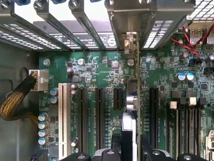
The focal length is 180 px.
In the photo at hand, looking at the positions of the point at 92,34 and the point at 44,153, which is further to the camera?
the point at 44,153

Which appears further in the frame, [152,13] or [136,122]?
[136,122]

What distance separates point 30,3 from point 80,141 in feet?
0.495

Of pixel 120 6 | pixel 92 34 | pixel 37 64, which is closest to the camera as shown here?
pixel 120 6

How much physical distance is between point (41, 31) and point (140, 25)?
0.244 ft

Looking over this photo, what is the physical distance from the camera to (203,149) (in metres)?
0.191

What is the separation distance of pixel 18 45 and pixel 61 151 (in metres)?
0.119

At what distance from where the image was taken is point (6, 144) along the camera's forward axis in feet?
0.557

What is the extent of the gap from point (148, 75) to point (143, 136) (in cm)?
7.6

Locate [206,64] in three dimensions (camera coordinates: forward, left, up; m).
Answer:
(0.191, -0.111, 0.018)

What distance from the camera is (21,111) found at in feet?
0.599

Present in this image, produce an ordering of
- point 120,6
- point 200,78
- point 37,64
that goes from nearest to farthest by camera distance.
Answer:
point 120,6 < point 200,78 < point 37,64

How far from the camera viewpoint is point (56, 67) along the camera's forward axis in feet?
0.692

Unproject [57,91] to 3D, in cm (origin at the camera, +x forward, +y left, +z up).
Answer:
(20.9, 5.7, -1.2)

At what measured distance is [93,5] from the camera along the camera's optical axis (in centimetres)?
9.8

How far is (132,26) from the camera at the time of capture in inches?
4.85

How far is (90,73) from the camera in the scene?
0.207 meters

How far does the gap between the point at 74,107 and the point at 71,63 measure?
0.166 ft

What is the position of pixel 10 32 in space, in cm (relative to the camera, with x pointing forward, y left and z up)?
(13.9, 7.3, 3.6)

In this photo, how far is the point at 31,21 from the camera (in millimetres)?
119

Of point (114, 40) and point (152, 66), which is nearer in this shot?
point (114, 40)

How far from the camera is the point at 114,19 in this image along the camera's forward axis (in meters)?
0.112

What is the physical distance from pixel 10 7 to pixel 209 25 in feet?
0.545
